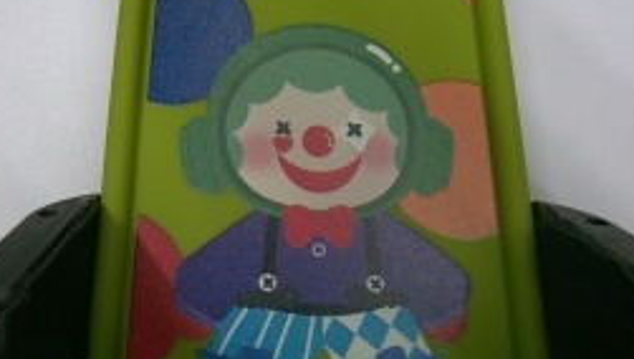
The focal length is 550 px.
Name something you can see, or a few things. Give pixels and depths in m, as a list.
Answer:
- green phone case [317,198]: 0.085 m

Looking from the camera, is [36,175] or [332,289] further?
[36,175]

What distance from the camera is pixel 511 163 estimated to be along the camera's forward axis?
0.089 meters

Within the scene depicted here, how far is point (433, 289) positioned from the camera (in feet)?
0.270

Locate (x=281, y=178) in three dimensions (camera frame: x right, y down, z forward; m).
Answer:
(-0.006, 0.000, 0.086)

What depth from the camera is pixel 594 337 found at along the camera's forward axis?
0.245 feet

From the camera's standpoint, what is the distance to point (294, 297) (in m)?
0.080

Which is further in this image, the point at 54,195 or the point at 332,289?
the point at 54,195

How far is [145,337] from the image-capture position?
0.077 metres

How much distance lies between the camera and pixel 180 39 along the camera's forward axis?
0.092 m

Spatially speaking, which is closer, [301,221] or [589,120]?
[301,221]

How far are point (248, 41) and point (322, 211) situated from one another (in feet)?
0.104

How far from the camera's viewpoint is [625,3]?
132 mm

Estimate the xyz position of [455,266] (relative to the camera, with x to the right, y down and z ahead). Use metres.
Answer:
(0.020, 0.013, 0.084)

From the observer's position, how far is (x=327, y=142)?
88 millimetres

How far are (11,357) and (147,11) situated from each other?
0.062m

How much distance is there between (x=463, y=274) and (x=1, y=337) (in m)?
0.062

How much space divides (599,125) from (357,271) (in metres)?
0.071
